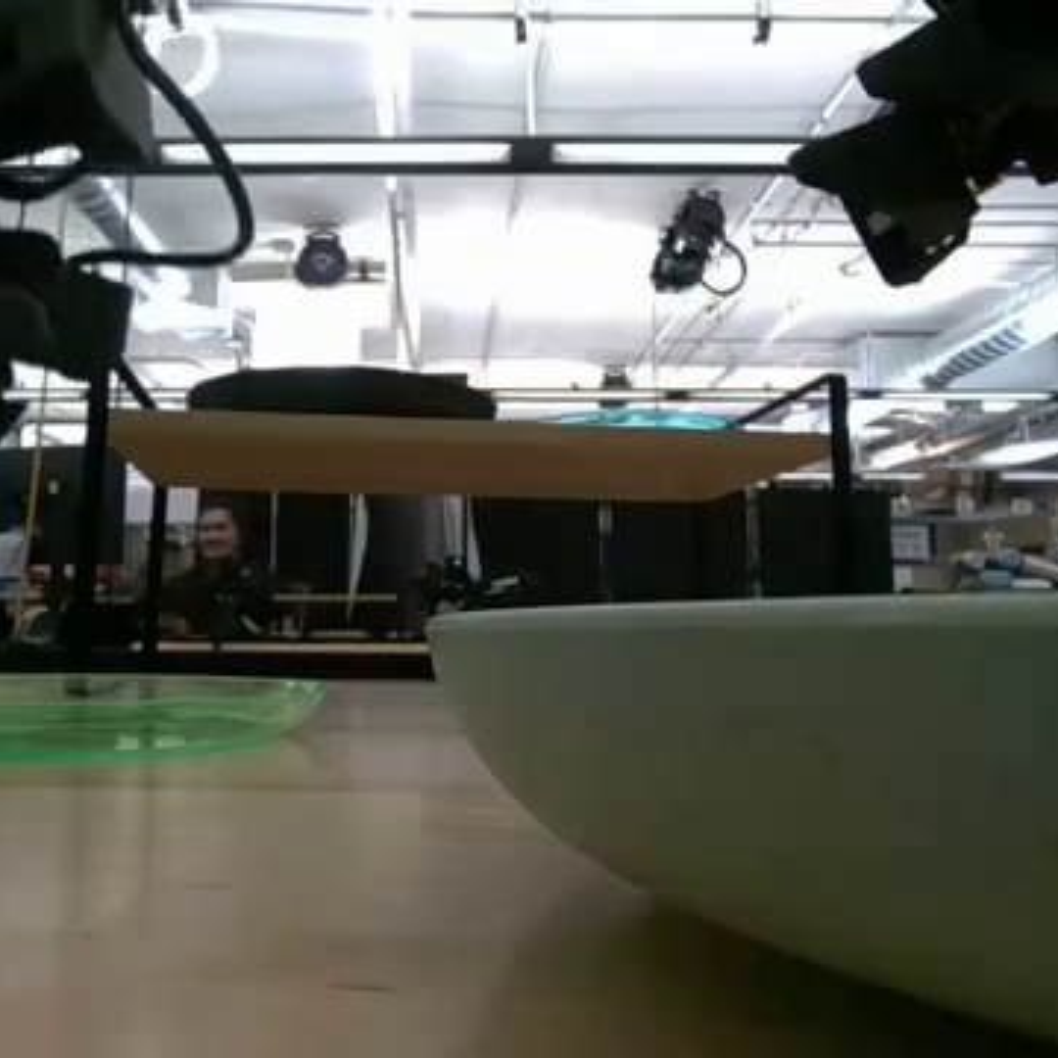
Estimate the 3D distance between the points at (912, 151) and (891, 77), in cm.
7.0
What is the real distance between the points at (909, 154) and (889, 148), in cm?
0.9
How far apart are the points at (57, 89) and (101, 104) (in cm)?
1.4
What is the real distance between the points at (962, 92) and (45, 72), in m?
0.29
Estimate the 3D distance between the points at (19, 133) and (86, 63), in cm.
3.8
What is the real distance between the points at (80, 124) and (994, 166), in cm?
32.9
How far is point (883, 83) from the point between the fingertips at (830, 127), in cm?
2.5
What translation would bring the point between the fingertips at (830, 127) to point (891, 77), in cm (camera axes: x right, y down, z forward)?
0.8, -0.5, -2.4
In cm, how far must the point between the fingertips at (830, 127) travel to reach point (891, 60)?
2.7
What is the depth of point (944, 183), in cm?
34.6
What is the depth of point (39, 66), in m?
0.31
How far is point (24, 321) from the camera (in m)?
0.28
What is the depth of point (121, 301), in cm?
37.3
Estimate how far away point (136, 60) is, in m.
0.34
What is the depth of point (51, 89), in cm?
31.5
